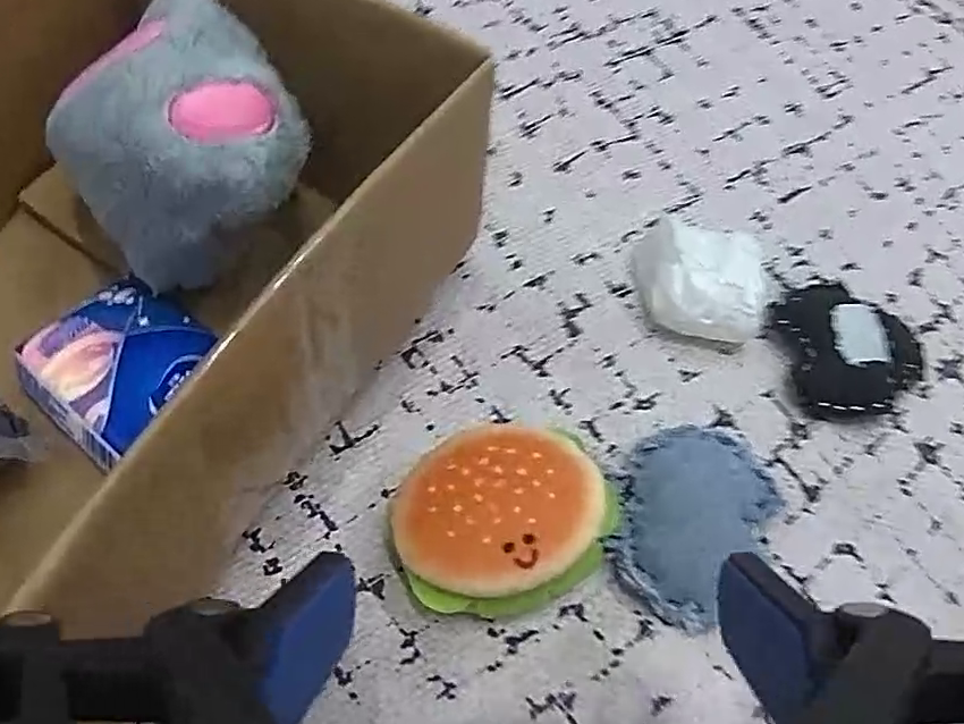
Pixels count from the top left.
If the image is covered over from the top downward, is the plush burger hidden before the blue packet at 115,377? no
After a horizontal flip of the picture, would the plush burger sit further to the left or right than the blue packet at 115,377? left
Which side, right or left, should the arm veer to avoid clipping the blue packet at 115,377? right
For someone standing behind the camera and looking the same way, is the cardboard box at 279,406 to their left or right? left
